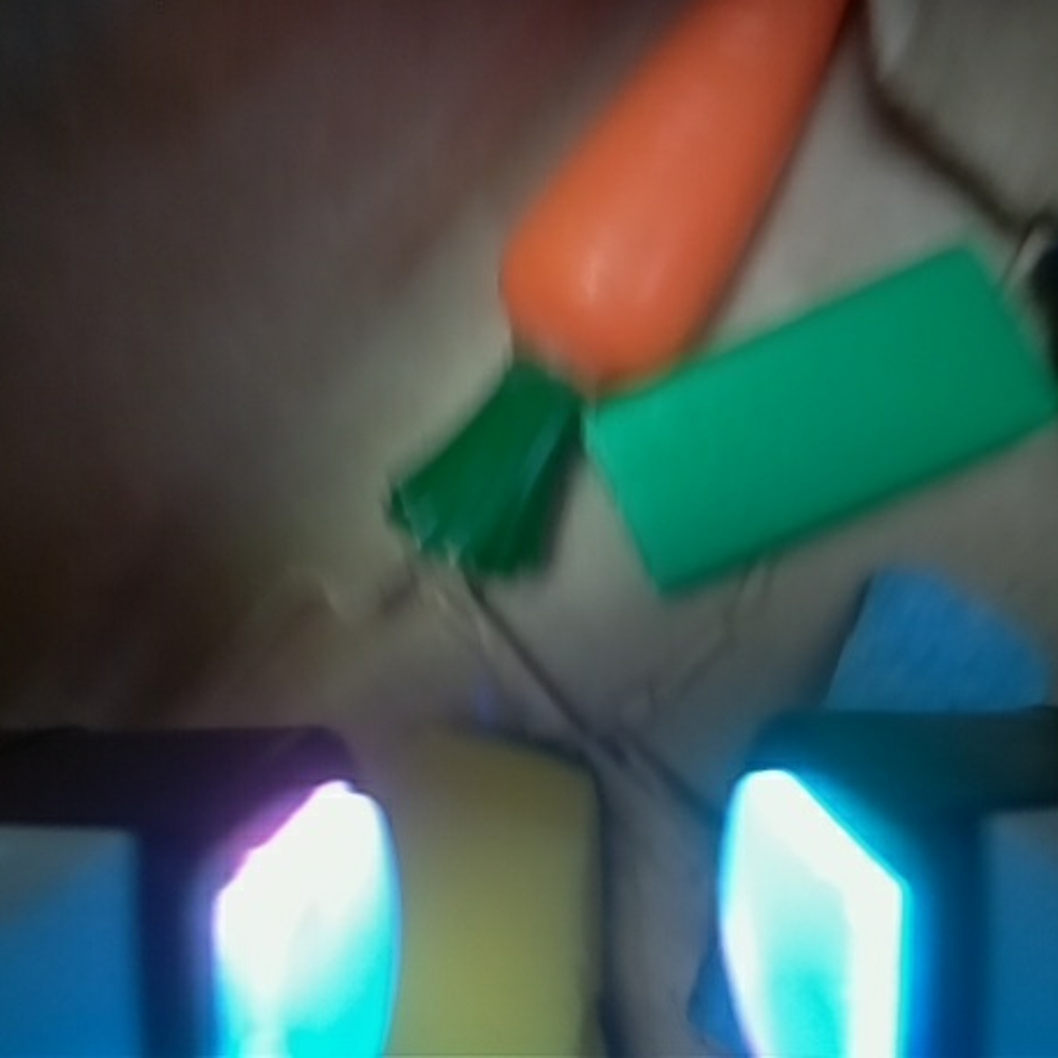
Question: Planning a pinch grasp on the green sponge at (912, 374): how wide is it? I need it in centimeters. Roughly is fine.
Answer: 3

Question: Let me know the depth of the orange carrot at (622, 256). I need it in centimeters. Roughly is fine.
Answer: 10

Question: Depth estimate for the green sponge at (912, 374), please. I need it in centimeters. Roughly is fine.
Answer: 10

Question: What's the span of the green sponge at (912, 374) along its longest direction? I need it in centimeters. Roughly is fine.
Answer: 6

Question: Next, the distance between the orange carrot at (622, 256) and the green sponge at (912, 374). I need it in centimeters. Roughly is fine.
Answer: 4

